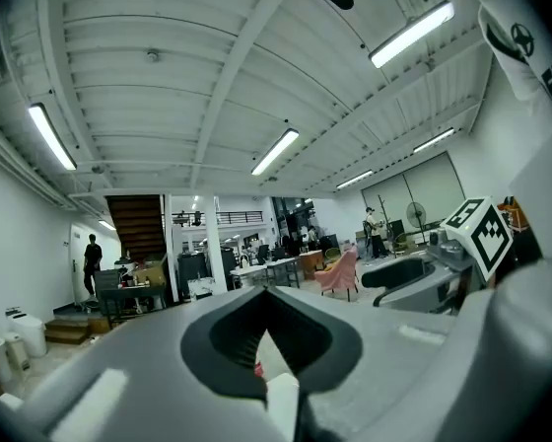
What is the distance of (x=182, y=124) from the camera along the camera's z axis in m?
1.462

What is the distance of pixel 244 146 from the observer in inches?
88.13

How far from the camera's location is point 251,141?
215.8 cm

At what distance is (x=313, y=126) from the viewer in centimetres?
209.5

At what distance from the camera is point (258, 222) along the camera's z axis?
5.260m

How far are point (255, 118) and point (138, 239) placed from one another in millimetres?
4032

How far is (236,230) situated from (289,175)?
271.2cm

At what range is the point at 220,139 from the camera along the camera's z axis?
6.338ft

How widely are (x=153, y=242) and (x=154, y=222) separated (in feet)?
2.359

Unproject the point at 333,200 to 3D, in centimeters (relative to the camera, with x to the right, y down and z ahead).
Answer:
(213.5, -73.0, 532.7)

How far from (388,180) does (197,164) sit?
5.506 meters

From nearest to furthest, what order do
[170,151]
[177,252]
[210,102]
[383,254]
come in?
[210,102] < [170,151] < [177,252] < [383,254]

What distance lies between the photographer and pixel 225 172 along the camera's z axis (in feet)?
9.374

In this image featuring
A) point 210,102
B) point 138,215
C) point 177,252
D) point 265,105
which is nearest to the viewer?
point 210,102

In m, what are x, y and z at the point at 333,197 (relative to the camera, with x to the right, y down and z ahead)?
(2.096, -0.823, 5.217)

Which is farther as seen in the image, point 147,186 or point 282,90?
point 147,186

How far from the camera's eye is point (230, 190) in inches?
133.39

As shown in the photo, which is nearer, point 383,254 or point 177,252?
point 177,252

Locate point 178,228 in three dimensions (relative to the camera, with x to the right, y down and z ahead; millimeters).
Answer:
(-2630, 229, 3560)

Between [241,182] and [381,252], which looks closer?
[241,182]

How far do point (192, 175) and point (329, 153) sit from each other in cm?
284.6

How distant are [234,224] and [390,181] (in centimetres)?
548.8

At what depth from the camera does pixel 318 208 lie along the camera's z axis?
18.364ft
